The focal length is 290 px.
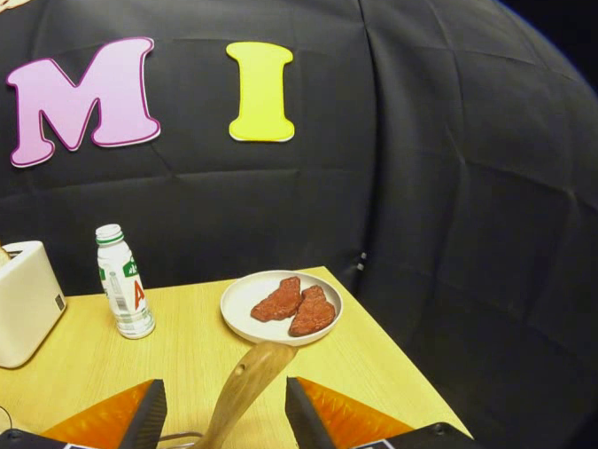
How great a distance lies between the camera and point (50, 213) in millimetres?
456

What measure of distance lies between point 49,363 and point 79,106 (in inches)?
23.35

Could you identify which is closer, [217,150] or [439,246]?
[217,150]

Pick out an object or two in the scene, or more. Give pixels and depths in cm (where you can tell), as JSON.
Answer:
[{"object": "wooden spoon", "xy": [231, 414]}, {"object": "plate", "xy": [240, 303], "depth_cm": 47.6}, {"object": "bench", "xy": [187, 347], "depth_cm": 36.1}]

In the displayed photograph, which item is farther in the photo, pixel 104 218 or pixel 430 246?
pixel 430 246

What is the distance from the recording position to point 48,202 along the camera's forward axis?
44.8 centimetres

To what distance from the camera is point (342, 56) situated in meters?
0.701

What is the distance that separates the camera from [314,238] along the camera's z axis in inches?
31.78

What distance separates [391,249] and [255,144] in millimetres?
515

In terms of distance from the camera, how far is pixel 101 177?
1.648ft

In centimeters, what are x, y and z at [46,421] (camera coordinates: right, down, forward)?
(-28.8, 27.2, 15.4)

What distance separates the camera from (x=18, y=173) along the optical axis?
389 millimetres

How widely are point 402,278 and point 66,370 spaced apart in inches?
33.88

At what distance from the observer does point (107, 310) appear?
0.426 metres

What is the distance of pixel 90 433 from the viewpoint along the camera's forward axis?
0.178 feet

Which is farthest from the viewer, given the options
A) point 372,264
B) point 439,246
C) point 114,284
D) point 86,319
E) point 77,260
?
point 372,264

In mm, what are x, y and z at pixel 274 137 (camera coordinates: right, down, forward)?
(-51, -242, 675)

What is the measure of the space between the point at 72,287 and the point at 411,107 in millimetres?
1075
